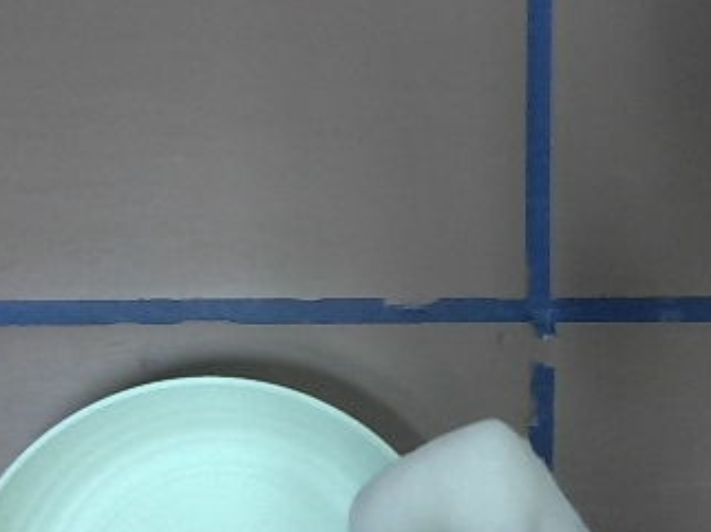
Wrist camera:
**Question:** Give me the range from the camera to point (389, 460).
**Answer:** 38.2 centimeters.

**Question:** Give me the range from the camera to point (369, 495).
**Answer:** 19.5 centimeters.

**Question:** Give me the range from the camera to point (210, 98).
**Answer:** 40.2 centimeters.

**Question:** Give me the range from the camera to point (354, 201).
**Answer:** 40.2 centimeters.

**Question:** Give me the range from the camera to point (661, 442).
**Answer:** 40.1 centimeters.

